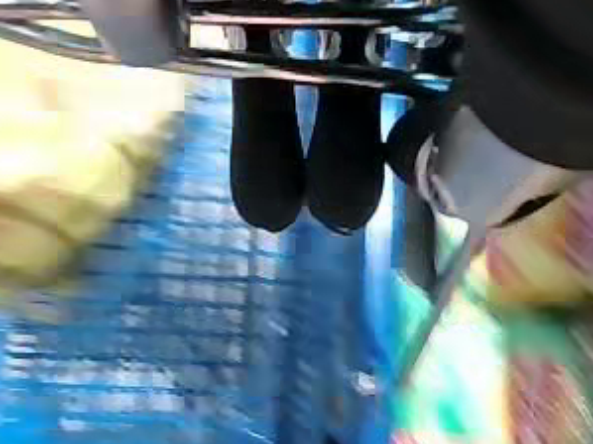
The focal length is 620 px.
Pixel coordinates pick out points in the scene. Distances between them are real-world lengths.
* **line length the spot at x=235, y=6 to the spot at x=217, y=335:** 32.6 cm
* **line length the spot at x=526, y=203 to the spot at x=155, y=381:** 36.4 cm
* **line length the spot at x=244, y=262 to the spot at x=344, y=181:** 30.4 cm
